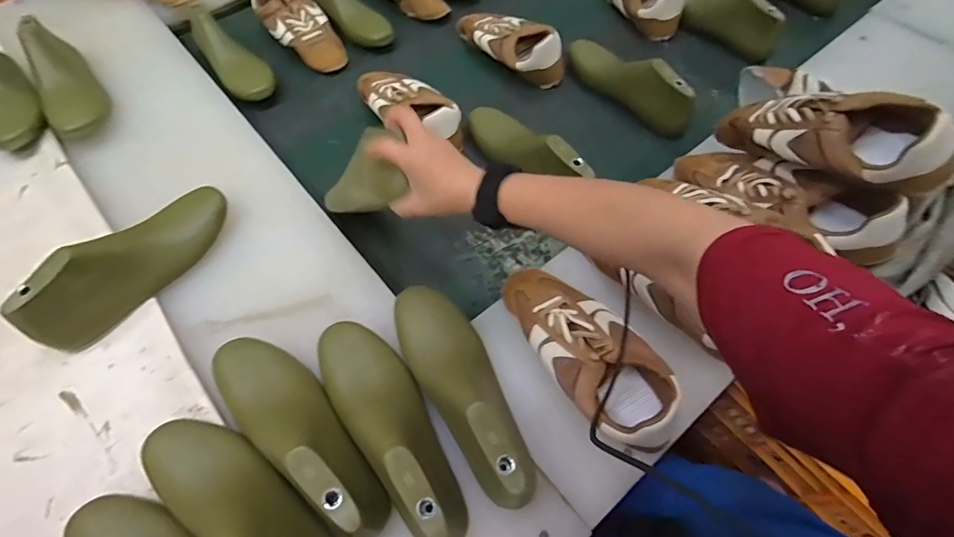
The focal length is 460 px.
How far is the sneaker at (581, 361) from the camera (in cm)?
48.9
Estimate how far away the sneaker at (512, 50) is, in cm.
82.0
